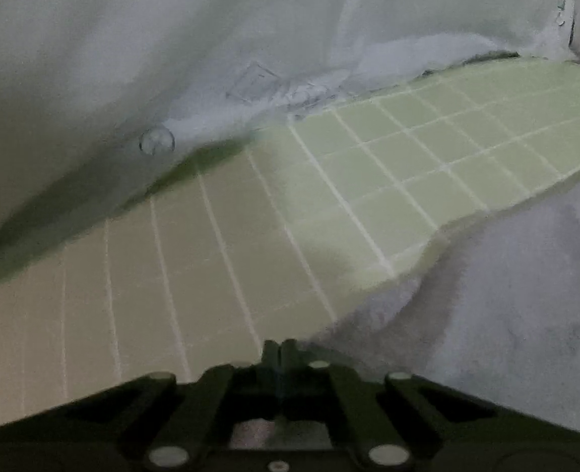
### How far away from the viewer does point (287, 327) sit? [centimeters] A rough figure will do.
18 centimeters

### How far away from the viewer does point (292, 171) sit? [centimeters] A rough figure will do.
25 centimeters

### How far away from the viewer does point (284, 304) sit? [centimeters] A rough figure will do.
19 centimeters

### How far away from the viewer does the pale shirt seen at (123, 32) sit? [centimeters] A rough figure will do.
18 centimeters

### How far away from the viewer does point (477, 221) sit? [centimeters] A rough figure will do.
20 centimeters

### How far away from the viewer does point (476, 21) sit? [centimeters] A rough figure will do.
28 centimeters

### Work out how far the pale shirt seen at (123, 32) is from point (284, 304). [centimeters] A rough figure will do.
18 centimeters

